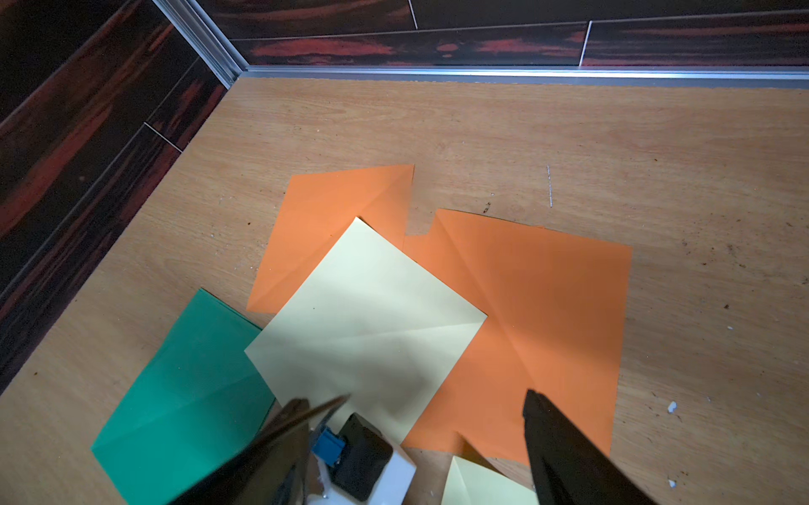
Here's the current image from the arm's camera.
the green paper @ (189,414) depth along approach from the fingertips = 13.6 cm.
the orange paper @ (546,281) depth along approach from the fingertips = 16.3 cm.
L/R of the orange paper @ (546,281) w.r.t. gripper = Right.
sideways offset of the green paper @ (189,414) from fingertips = 24.0 cm left.
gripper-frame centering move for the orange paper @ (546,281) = 12.6 cm right and 5.4 cm down.
